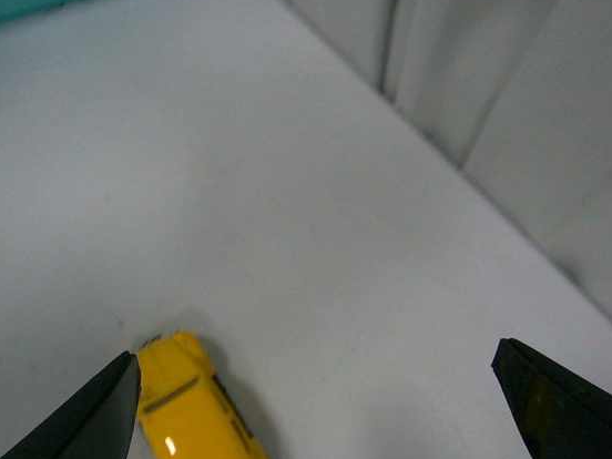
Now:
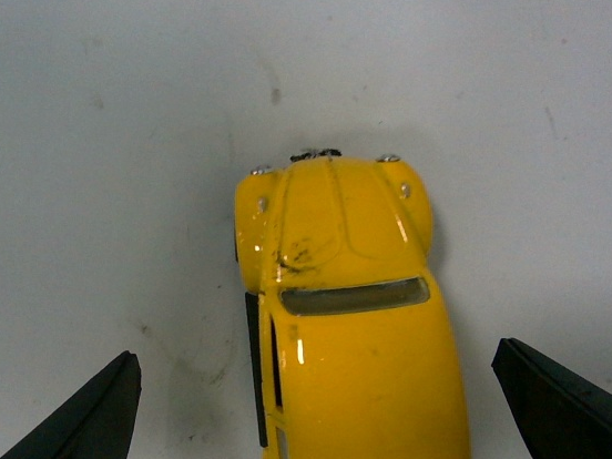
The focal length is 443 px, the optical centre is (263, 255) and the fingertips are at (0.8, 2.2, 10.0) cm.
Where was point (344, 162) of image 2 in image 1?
[156, 343]
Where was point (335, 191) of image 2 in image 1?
[154, 359]
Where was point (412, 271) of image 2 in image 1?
[195, 374]
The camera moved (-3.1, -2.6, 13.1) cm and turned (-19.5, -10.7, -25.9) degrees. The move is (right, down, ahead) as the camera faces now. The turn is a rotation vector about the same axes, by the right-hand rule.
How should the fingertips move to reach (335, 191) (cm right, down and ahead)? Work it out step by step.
In image 1: (154, 359)
Lens distortion: small
With the camera's turn undone = (154, 359) rotated by (19.5, 10.7, 25.9) degrees = (238, 172)
Parallax in x = 238 - 335 = -97 px
Pixels from centre = 238 - 263 = -25 px
Depth = (focal length * move right - pixels from centre * move ahead) / parallax = (443 * (-3.1) - (-25) * 13.1) / (-97) = (-1373.3 - (-327.5)) / (-97) = -1045.8 / (-97) = 10.8 cm
Right of the camera = (x - centre x) * depth / focal length = (335 - 263) * 10.8 / 443 = 1.8 cm
Down from the camera = (y - centre y) * depth / focal length = (191 - 255) * 10.8 / 443 = -1.6 cm
From the fingertips = (right, down, depth) - fingertips = (1.8, -1.6, 10.8) - (0.8, 2.2, 10.0) = (1.0, -3.8, 0.8) cm
Between the fingers? no
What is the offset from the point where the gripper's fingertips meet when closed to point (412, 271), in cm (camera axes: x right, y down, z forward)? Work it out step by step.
In image 1: (195, 374)
Lens distortion: small
With the camera's turn undone = (195, 374) rotated by (19.5, 10.7, 25.9) degrees = (267, 203)
Parallax in x = 267 - 412 = -145 px
Pixels from centre = 267 - 263 = 4 px
Depth = (focal length * move right - pixels from centre * move ahead) / parallax = (443 * (-3.1) - 4 * 13.1) / (-145) = (-1373.3 - 52.4) / (-145) = -1425.7 / (-145) = 9.8 cm
Right of the camera = (x - centre x) * depth / focal length = (412 - 263) * 9.8 / 443 = 3.3 cm
Down from the camera = (y - centre y) * depth / focal length = (271 - 255) * 9.8 / 443 = 0.4 cm
From the fingertips = (right, down, depth) - fingertips = (3.3, 0.4, 9.8) - (0.8, 2.2, 10.0) = (2.5, -1.8, -0.2) cm
Between the fingers? no
